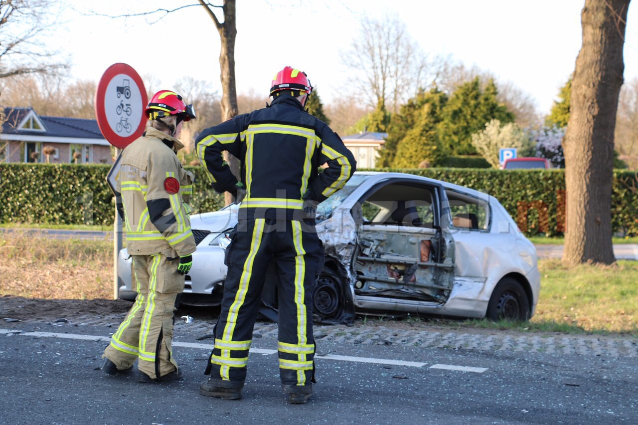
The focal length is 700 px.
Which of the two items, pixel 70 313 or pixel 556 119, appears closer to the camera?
pixel 70 313

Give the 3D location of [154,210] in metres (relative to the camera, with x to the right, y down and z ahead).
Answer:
(-1.00, -0.01, 4.28)

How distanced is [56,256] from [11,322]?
5.17 metres

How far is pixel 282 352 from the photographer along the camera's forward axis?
165 inches

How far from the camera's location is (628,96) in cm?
5956

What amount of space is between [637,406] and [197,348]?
10.2 ft

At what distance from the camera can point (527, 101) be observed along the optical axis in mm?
62594

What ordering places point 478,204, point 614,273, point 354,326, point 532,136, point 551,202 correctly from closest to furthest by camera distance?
1. point 354,326
2. point 478,204
3. point 614,273
4. point 551,202
5. point 532,136

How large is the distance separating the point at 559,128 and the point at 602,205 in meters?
32.6

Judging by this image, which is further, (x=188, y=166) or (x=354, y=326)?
(x=188, y=166)

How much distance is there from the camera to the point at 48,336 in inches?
225

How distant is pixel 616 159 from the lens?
35.1 metres

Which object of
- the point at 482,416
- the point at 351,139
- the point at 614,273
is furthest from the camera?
the point at 351,139

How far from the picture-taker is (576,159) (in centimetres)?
1360

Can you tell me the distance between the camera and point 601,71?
13141 mm

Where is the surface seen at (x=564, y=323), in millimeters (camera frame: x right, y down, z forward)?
(2865, 1292, 8211)

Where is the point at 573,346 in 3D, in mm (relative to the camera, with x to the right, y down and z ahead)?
(2252, 1187, 6227)

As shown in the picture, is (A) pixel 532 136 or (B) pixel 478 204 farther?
(A) pixel 532 136

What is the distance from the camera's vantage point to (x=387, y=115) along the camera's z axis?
53656 millimetres

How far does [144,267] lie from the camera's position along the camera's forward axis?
4531mm

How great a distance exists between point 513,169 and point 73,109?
5218 centimetres

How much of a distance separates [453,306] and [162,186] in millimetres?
3949

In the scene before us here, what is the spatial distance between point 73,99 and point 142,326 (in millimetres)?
63779
